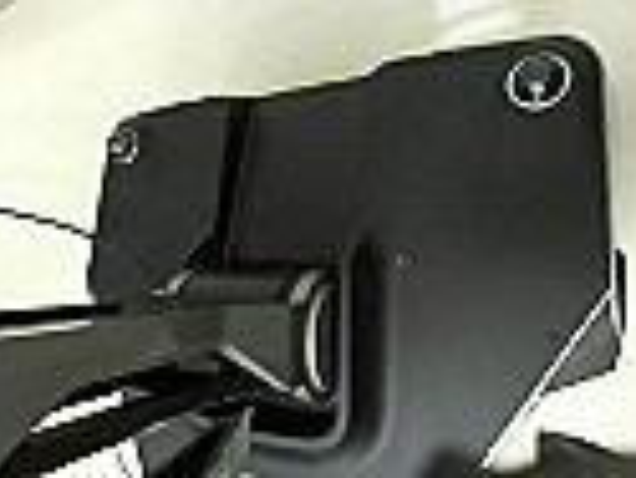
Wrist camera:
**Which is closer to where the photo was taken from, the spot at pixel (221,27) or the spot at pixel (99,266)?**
The spot at pixel (99,266).

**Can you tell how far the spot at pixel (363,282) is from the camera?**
Approximately 0.447m.

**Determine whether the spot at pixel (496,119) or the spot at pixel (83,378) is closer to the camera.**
The spot at pixel (83,378).

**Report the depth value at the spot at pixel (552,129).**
Approximately 0.416m.

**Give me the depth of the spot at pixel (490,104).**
Approximately 0.439m.

